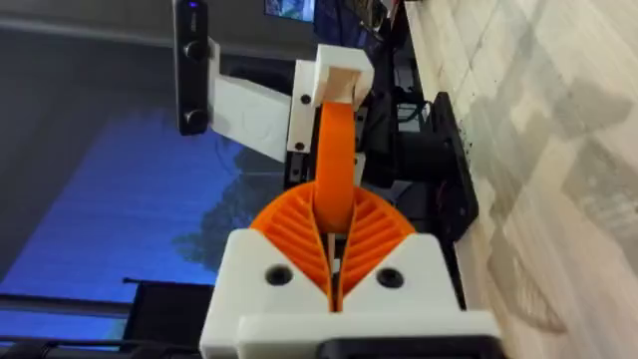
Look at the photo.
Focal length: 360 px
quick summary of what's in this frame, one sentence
A sideways view of a white and orange gripper beside a pale wooden surface, with another robot arm in front of it and a dim room with bluish windows behind.
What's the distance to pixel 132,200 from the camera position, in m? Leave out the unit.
2.4
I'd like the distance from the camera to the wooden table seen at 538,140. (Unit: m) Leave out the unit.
0.3
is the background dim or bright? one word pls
Dim
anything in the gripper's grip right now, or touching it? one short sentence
I can't tell for sure, but an orange piece sits right at the tips of its jaws.
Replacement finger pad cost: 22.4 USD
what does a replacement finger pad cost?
22.4 USD
